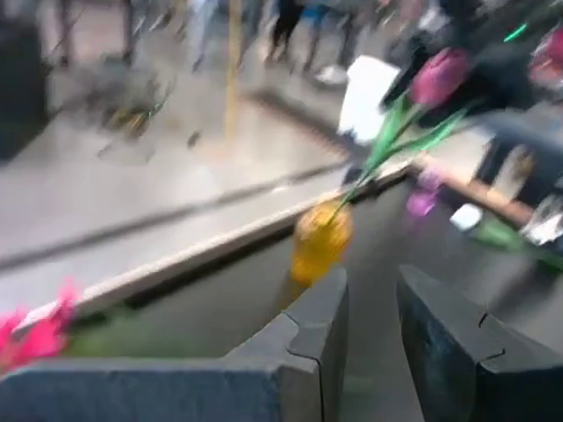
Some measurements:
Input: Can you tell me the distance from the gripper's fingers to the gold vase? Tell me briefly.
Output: Approximately 36.3 cm.
